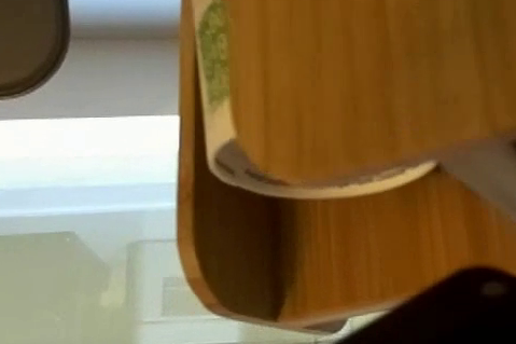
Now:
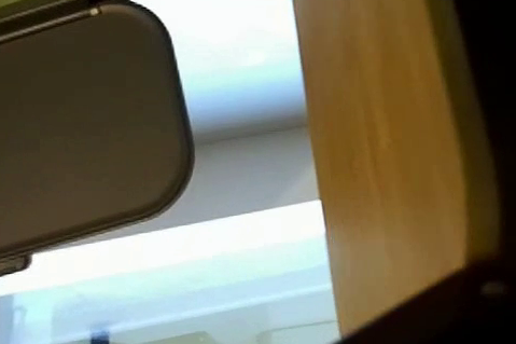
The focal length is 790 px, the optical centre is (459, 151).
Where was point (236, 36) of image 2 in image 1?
out of view
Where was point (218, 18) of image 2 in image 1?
out of view
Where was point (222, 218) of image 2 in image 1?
[102, 117]
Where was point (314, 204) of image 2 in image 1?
hidden
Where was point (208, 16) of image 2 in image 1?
out of view
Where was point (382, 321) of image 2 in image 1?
on the gripper
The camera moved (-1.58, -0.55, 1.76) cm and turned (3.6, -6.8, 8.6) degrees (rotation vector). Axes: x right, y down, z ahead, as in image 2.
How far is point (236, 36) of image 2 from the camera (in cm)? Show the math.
Match in image 1: out of view, so can't triangulate
Depth ≈ 80.9 cm
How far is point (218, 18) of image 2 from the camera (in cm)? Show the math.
Match in image 1: out of view, so can't triangulate
Depth ≈ 77.9 cm
